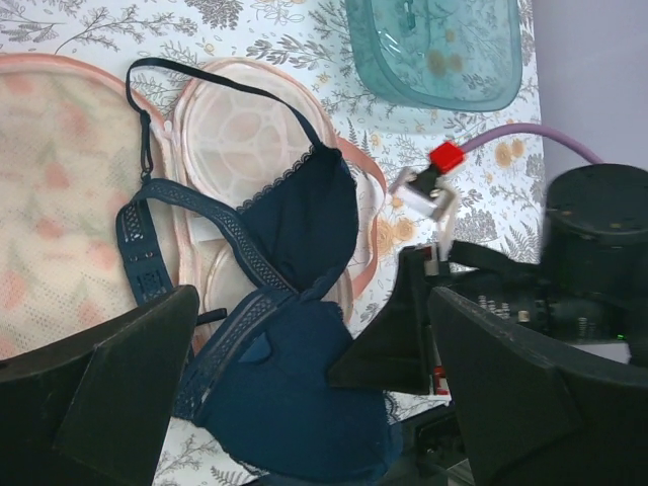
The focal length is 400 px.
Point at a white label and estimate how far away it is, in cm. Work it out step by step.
Position in the image: (204, 230)
Opposite edges: (191, 230), (217, 226)
Apparent span = √((217 - 191)² + (230 - 226)²) = 26 px
Actual span ≈ 2.5 cm
Distance from the camera = focal length · actual span / apparent span = 400 · 2.5 / 26 = 38.5 cm
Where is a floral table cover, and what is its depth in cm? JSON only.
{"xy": [300, 35], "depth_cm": 44.3}
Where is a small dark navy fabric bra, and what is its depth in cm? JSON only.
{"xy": [253, 387], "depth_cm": 30.4}
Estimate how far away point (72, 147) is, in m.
0.332
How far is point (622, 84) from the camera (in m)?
0.602
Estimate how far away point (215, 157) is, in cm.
38.9
